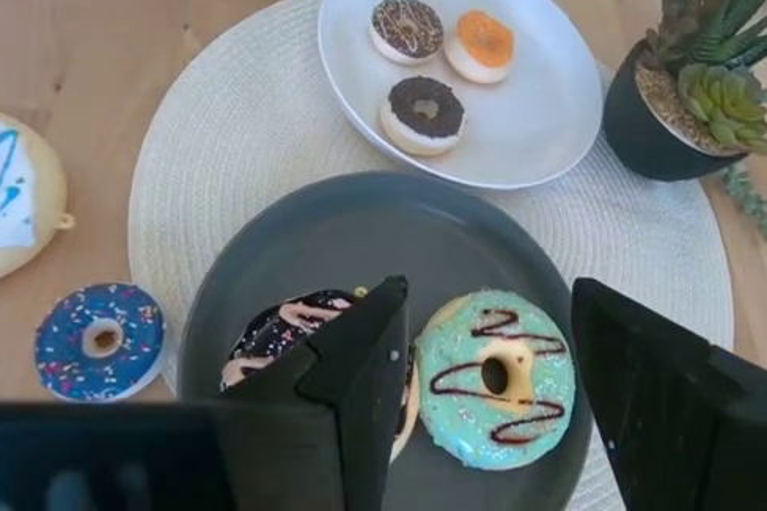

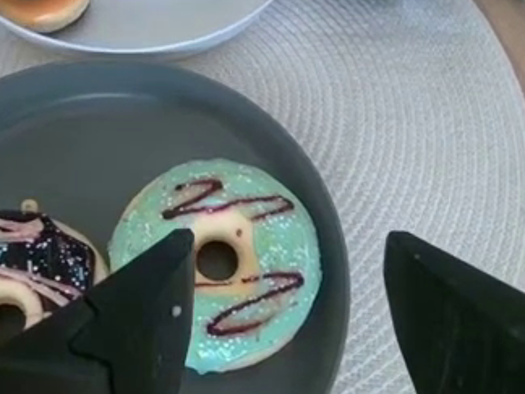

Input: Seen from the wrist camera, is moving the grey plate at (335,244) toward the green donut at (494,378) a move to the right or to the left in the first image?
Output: Right
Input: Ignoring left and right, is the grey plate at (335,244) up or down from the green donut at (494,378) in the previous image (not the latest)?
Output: Up
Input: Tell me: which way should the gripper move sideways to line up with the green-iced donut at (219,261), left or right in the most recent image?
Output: Left
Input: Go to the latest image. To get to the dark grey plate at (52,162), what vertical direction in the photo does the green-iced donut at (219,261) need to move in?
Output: Up
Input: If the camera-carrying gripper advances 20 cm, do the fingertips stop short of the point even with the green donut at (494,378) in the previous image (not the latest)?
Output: No
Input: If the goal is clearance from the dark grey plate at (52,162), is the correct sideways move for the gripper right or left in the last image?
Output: Right
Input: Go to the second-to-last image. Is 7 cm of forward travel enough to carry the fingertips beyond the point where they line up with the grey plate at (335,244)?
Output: No
